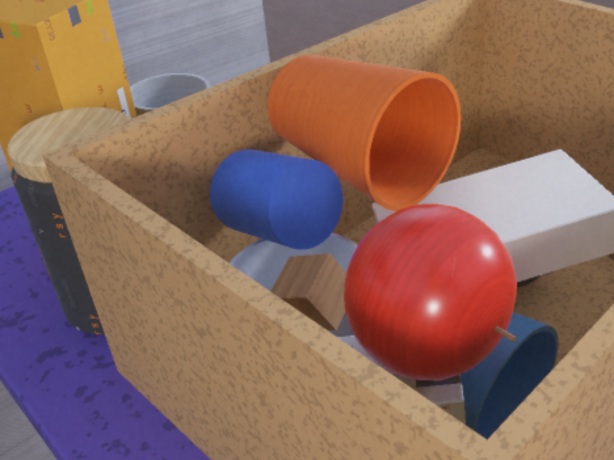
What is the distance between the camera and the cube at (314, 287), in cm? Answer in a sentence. Its depth is about 37.4 cm.
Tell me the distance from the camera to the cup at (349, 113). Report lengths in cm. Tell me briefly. Looks like 40.5 cm.
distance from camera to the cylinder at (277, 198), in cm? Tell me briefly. About 41.8 cm from the camera.
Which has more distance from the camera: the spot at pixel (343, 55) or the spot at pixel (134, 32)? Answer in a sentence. The spot at pixel (134, 32) is the more distant one.
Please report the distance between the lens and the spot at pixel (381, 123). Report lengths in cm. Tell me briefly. Estimated at 48.1 cm.
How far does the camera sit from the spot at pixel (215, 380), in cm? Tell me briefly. Estimated at 37.2 cm.
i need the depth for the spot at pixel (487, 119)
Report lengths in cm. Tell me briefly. Approximately 67.0 cm.
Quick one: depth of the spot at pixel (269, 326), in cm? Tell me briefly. 29.3 cm from the camera.
